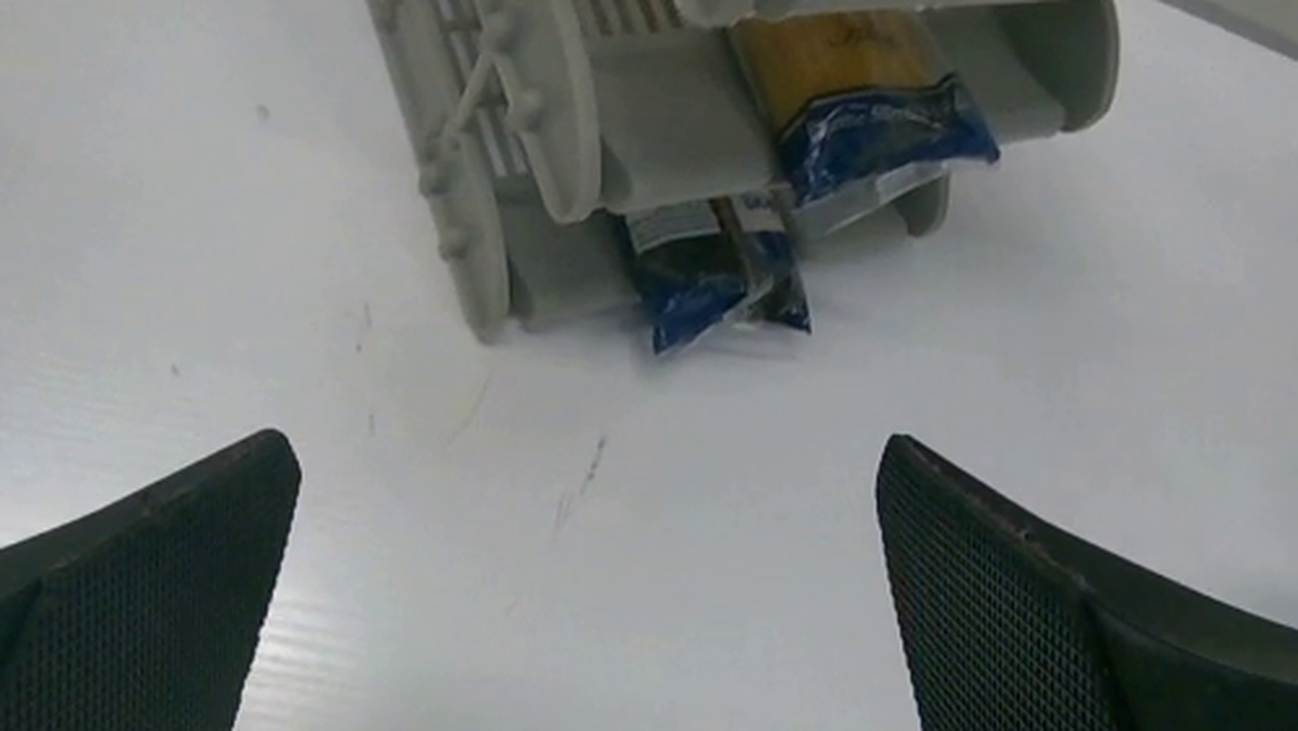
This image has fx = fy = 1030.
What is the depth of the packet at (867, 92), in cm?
37.0
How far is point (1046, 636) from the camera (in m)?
0.088
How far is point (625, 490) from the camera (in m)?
0.420
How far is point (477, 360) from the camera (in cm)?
41.6
